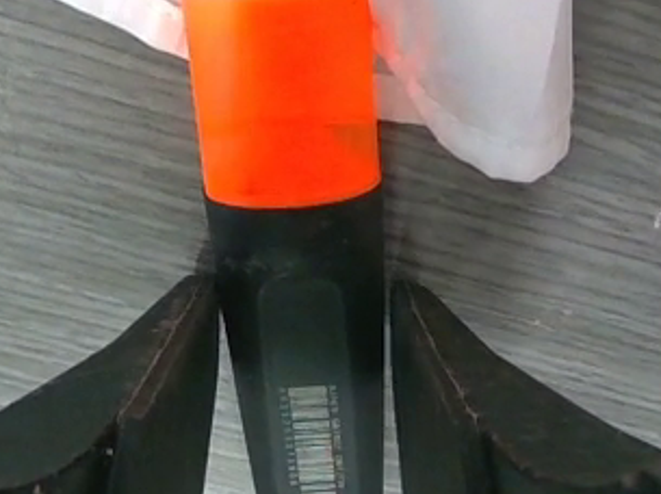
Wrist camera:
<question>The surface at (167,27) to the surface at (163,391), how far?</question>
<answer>2.3 inches</answer>
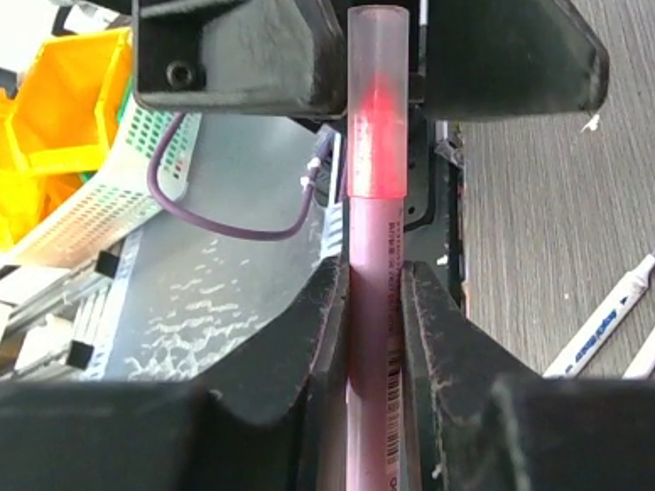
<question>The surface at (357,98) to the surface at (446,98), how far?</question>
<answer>2.4 inches</answer>
